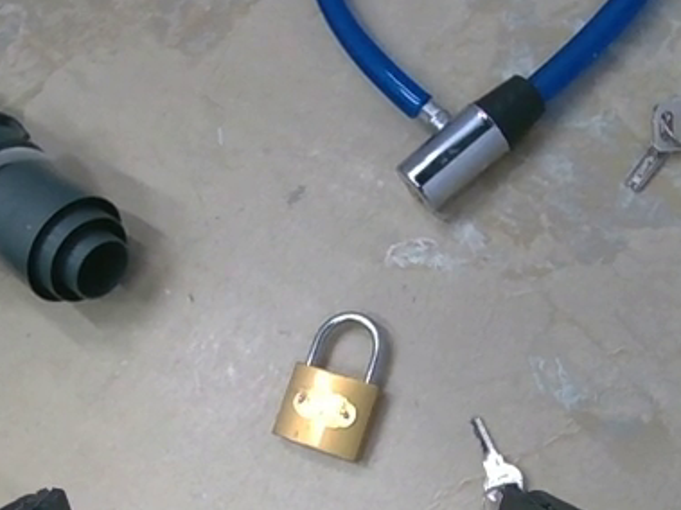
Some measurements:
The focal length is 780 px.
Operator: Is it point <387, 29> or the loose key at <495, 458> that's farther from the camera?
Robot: point <387, 29>
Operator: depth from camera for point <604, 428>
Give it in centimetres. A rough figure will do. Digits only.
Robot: 28
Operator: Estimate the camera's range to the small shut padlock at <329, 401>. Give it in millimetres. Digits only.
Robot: 305
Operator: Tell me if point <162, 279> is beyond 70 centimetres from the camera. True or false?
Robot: false
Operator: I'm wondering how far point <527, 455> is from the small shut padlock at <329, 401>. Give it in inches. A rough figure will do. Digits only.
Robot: 3
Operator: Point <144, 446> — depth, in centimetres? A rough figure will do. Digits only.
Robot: 33
